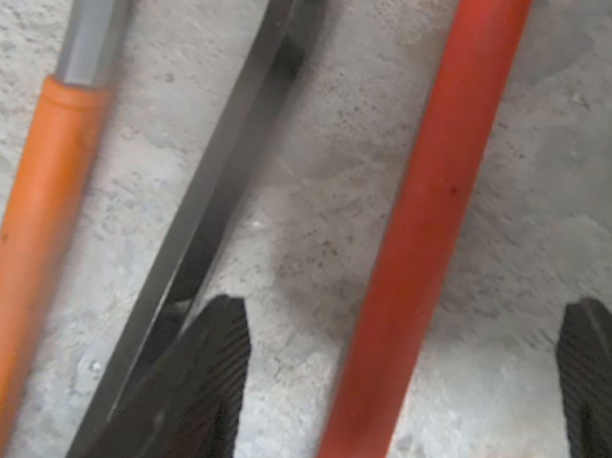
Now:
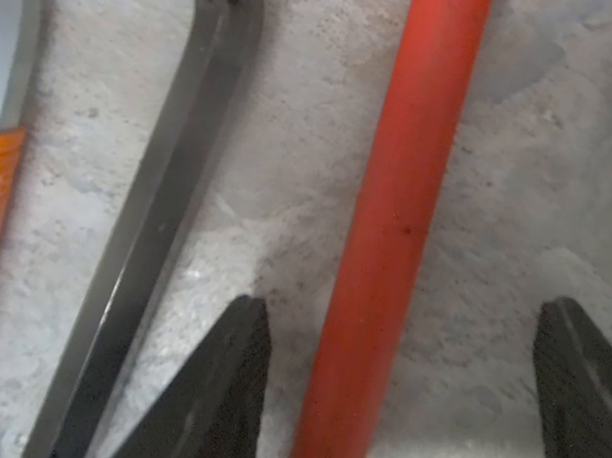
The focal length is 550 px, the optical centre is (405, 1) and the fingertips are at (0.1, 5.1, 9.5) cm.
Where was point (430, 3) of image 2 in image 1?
out of view
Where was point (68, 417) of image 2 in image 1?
[145, 347]
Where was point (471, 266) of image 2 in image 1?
[503, 229]
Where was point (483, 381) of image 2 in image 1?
[509, 331]
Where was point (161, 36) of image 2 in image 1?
[235, 11]
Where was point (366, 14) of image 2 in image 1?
[418, 0]
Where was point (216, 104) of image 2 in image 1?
[285, 78]
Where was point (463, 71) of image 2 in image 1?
[506, 57]
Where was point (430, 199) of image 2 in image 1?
[472, 169]
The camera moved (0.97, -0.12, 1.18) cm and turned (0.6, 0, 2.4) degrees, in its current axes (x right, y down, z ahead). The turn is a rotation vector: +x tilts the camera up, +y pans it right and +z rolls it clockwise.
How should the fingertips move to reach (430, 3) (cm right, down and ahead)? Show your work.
In image 1: out of view, so can't triangulate
Estimated depth ≈ 8.7 cm
Right of the camera = (x - centre x) × depth / focal length = (430 - 405) × 8.7 / 550 = 0.4 cm
Down from the camera = (y - centre y) × depth / focal length = (3 - 1) × 8.7 / 550 = 0.0 cm
From the fingertips = (right, down, depth) - fingertips = (0.4, 0.0, 8.7) - (0.1, 5.1, 9.5) = (0.3, -5.1, -0.8) cm
Between the fingers? no
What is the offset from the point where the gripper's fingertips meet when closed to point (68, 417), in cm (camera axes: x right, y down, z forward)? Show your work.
In image 1: (145, 347)
Lens distortion: small
With the camera's turn undone = (145, 347) rotated by (-0.6, 0, -2.4) degrees = (158, 366)
Disparity in x = 158 - 68 = 90 px
Pixels from centre = 158 - 405 = -247 px
Depth = (focal length × move right - pixels from centre × move ahead) / disparity = (550 × 0.97 - (-247) × 1.18) / 90 = (533.5 - (-291.46)) / 90 = 824.96 / 90 = 9.2 cm
Right of the camera ≈ -5.6 cm
Down from the camera ≈ 6.5 cm
From the fingertips = (right, down, depth) - fingertips = (-5.6, 6.5, 9.2) - (0.1, 5.1, 9.5) = (-5.7, 1.4, -0.3) cm
Between the fingers? no
